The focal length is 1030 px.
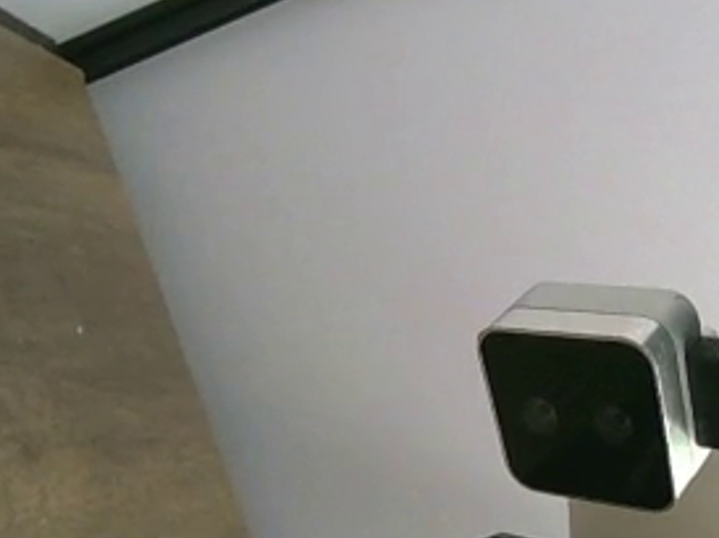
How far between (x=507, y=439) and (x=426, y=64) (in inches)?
27.00

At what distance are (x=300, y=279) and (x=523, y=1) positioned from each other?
29.4cm

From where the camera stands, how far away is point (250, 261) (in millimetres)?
881

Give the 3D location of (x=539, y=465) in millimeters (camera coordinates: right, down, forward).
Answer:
(38, 42, 216)

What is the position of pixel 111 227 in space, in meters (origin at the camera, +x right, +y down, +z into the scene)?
(-0.181, -0.029, 0.802)

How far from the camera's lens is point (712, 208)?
2.642ft

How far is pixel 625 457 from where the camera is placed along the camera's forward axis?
0.201m

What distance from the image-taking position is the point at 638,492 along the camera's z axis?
0.664 ft

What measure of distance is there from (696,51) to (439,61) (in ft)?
0.689

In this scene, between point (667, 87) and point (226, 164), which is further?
point (226, 164)

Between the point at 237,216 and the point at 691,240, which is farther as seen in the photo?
the point at 237,216

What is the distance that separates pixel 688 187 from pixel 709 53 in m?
0.110

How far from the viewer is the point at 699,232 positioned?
0.805 metres

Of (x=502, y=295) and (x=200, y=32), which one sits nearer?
(x=502, y=295)

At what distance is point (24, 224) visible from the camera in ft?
2.235

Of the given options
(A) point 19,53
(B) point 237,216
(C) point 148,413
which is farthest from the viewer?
(B) point 237,216

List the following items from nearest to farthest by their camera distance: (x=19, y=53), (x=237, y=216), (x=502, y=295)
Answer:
(x=19, y=53) < (x=502, y=295) < (x=237, y=216)

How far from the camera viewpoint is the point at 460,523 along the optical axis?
819 millimetres

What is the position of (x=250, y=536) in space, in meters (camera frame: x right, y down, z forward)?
(-0.089, 0.221, 0.849)

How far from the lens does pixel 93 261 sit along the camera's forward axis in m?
0.746

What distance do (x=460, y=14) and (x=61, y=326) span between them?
41.7 cm

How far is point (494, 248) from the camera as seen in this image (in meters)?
0.841

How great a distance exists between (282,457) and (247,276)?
15.3cm
